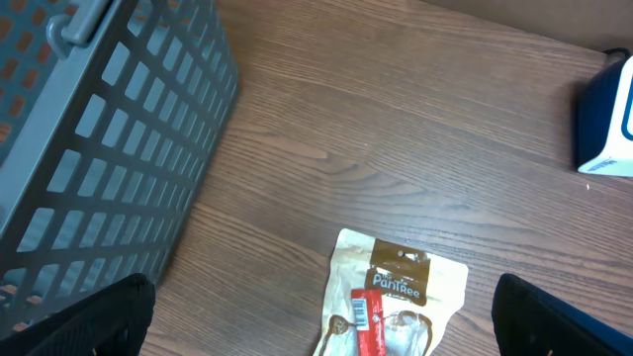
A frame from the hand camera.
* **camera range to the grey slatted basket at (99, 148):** 0.203 meters.
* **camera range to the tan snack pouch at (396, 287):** 0.359 meters.
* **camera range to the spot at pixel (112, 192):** 0.234 meters.
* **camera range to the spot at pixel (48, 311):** 0.216 meters.
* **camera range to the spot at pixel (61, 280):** 0.217 meters.
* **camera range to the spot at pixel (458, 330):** 0.369 meters.
